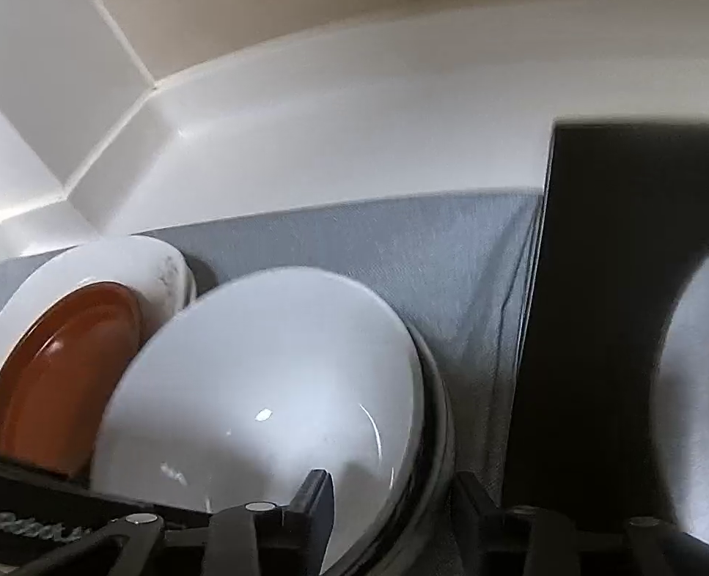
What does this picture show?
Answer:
Black gripper fingers are in front of white and reddish-brown dishes standing against a grey surface, with a black panel to the right.
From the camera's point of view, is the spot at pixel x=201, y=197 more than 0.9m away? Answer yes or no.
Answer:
no
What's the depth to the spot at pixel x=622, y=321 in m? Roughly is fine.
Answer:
0.19
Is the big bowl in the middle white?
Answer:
Yes, it is white.
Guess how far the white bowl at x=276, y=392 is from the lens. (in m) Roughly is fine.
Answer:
0.18
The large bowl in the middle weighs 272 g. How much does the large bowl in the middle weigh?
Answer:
272 g
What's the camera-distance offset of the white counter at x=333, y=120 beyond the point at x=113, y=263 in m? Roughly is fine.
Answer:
0.07
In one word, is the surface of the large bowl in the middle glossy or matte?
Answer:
Glossy
